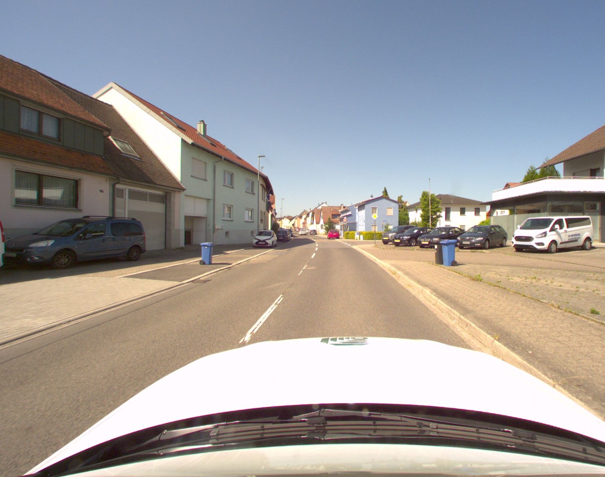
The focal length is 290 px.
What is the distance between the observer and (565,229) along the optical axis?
1376 cm

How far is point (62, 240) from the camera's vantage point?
11002mm

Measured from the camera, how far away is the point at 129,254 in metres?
13.4

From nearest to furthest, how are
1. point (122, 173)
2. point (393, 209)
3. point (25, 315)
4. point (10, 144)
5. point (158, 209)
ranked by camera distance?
point (25, 315)
point (10, 144)
point (122, 173)
point (158, 209)
point (393, 209)

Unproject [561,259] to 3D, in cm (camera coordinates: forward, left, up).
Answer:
(1078, -1081, -89)

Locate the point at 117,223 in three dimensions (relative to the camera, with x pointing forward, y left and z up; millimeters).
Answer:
(12956, 7445, 654)

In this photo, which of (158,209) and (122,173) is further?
(158,209)

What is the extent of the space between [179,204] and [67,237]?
30.1 feet

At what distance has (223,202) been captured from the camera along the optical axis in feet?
82.6

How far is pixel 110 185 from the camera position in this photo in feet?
50.1

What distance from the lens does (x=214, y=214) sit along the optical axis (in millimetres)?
23630

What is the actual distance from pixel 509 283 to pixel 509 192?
20.5 meters

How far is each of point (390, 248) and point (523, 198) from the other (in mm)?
10842

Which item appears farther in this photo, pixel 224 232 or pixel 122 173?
pixel 224 232

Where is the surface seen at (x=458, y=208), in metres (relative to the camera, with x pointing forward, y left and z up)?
(44.13, -25.63, 4.82)

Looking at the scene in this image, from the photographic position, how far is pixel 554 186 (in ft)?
55.7

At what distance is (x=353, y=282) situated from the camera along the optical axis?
814cm

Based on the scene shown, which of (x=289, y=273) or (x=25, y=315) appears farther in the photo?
(x=289, y=273)

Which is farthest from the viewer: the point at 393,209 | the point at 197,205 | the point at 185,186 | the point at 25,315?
the point at 393,209

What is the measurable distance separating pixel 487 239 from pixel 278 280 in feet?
45.1

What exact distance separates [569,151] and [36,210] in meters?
32.9

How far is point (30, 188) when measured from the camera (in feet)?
41.5

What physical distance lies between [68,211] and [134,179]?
3.44m
